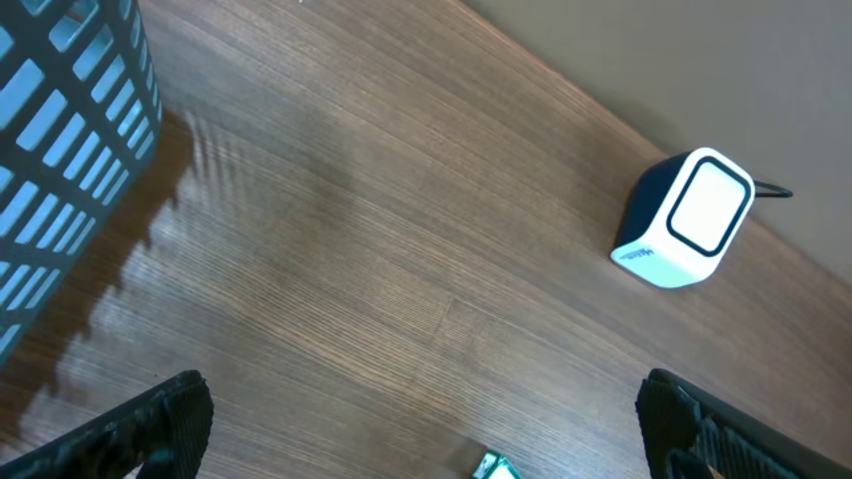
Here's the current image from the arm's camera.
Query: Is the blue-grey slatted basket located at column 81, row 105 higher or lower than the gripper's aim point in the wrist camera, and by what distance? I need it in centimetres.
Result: 4.1 centimeters up.
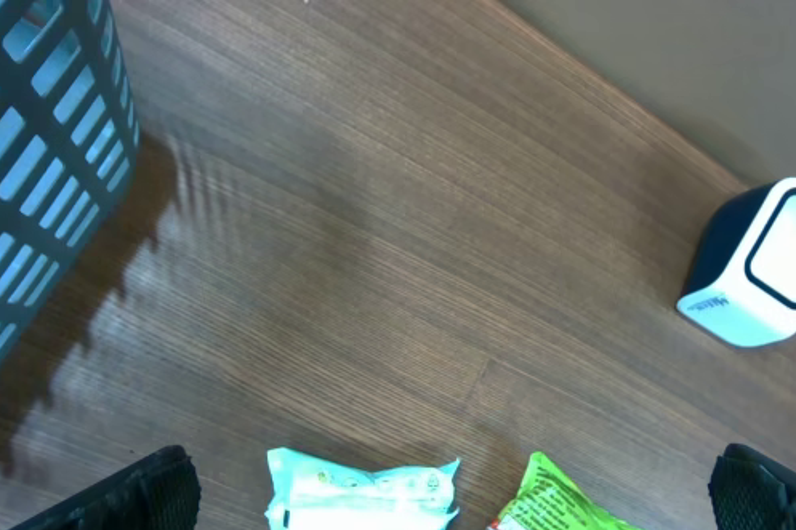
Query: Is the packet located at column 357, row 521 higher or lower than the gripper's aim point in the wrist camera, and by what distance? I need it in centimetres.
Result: 19.0 centimeters down.
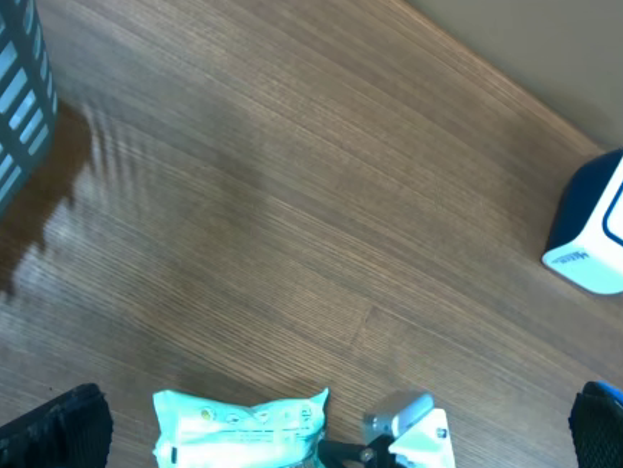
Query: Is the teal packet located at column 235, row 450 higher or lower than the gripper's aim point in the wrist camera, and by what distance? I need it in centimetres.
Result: 18.8 centimeters down.
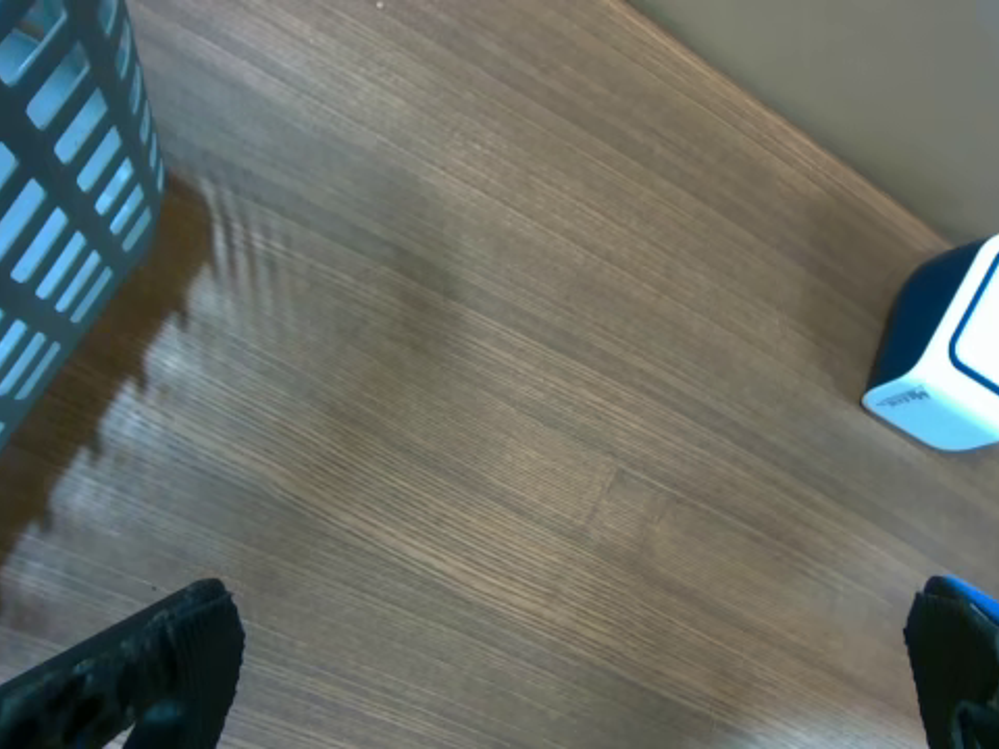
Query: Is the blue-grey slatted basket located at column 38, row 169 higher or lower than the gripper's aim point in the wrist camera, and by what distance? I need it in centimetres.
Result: 4.0 centimeters up.
